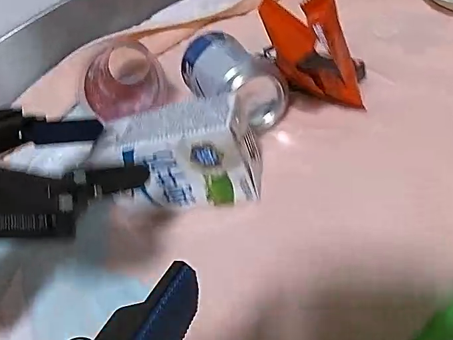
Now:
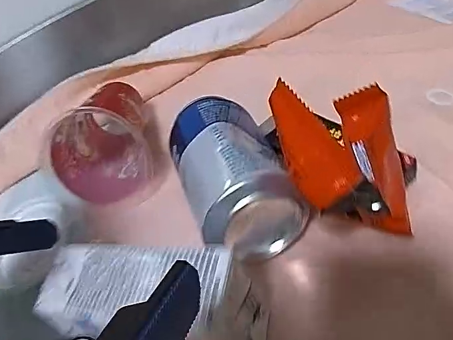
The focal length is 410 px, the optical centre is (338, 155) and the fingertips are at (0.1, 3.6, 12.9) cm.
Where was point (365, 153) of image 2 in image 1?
[322, 32]
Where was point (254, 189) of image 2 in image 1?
[250, 70]
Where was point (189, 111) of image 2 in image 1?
[195, 41]
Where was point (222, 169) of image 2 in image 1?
[227, 61]
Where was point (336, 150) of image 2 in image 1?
[302, 29]
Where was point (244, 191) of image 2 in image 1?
[243, 72]
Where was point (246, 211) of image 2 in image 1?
[244, 90]
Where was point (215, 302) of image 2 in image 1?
[224, 137]
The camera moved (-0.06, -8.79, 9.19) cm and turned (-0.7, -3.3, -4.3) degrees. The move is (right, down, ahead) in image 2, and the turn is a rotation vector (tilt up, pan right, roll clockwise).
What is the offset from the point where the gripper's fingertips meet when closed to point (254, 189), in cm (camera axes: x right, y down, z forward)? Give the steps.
Match in image 1: (250, 70)
Lens distortion: small
With the camera's turn undone = (250, 70) rotated by (0.7, 3.3, 4.3) degrees = (281, 60)
Parallax in y = 60 - 189 = -129 px
Pixels from centre = 60 - 155 = -95 px
Depth = (focal length * move down - pixels from centre * move ahead) / parallax = (410 * (-8.79) - (-95) * 9.19) / (-129) = (-3603.9 - (-873.05)) / (-129) = -2730.85 / (-129) = 21.2 cm
Right of the camera = (x - centre x) * depth / focal length = (254 - 338) * 21.2 / 410 = -4.3 cm
Down from the camera = (y - centre y) * depth / focal length = (189 - 155) * 21.2 / 410 = 1.8 cm
Offset = (right, down, depth) - fingertips = (-4.3, 1.8, 21.2) - (0.1, 3.6, 12.9) = (-4.4, -1.8, 8.3) cm
Between the fingers? no
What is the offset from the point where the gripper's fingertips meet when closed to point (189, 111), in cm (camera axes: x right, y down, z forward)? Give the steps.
Match in image 1: (195, 41)
Lens distortion: too large to triangulate
Estimated depth: about 26.1 cm
Right of the camera: about -9.9 cm
Down from the camera: about -3.0 cm
Offset = (right, down, depth) - fingertips = (-9.9, -3.0, 26.1) - (0.1, 3.6, 12.9) = (-10.0, -6.6, 13.2) cm
Between the fingers? no
